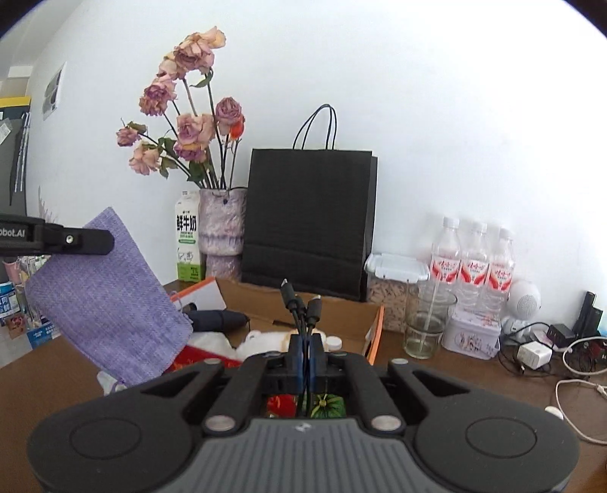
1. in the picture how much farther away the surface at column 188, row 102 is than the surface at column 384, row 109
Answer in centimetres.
by 15.6 cm
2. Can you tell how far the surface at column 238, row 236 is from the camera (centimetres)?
I'd estimate 60.5 cm.
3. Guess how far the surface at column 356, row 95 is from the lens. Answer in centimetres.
Looks like 51.4 cm.
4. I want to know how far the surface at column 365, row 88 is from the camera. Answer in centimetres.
Around 50.2 cm.
